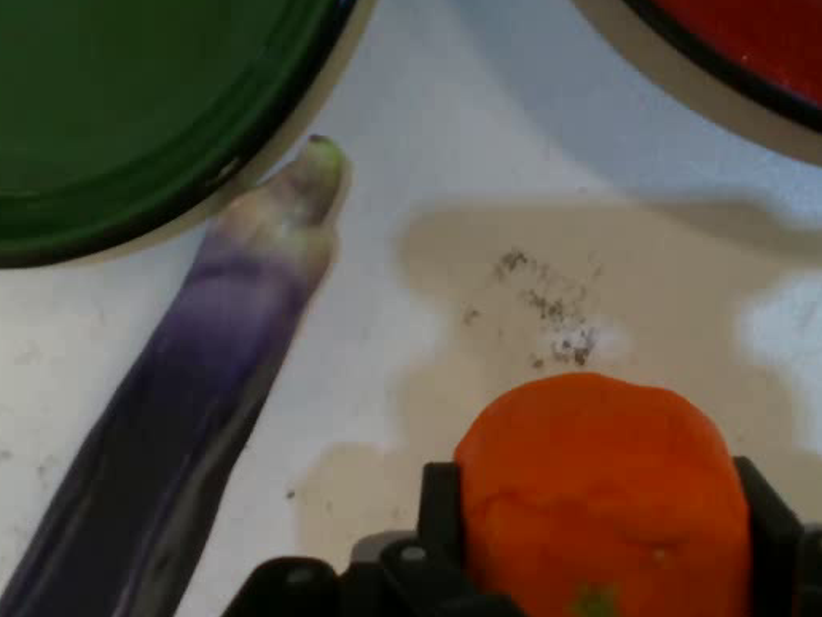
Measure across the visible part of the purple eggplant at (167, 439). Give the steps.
Physical size ~ 4.0 cm
Opposite edges: (105, 411), (231, 469)
Size in pixels = sqrt((231 - 105)**2 + (469 - 411)**2) = 139 px
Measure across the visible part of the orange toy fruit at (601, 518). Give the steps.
Physical size ~ 4.5 cm
Opposite edges: (464, 518), (747, 518)
Size in pixels = 747 - 464 = 283 px
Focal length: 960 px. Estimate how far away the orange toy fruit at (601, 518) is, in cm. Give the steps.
Distance from the camera = focal length * physical size / size in pixels = 960 * 4.5 / 283 = 15.3 cm
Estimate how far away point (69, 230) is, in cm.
25.7
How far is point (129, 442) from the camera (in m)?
0.250
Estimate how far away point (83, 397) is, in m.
0.290
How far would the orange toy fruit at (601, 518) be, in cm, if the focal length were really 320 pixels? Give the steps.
Distance from the camera = focal length * physical size / size in pixels = 320 * 4.5 / 283 = 5.1 cm
